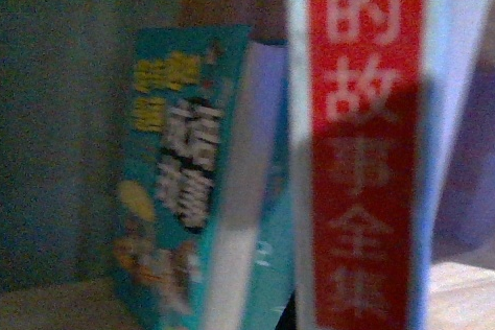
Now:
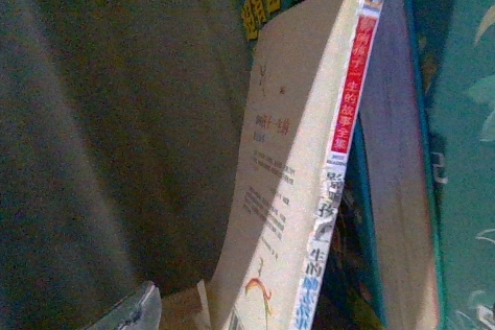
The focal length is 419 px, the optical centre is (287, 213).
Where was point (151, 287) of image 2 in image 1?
on the gripper
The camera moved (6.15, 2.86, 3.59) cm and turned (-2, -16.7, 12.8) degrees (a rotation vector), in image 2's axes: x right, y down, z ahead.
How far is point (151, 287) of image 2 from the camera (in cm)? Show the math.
Same point in image 1: it moves with the camera, so can't triangulate
Depth ≈ 9.7 cm
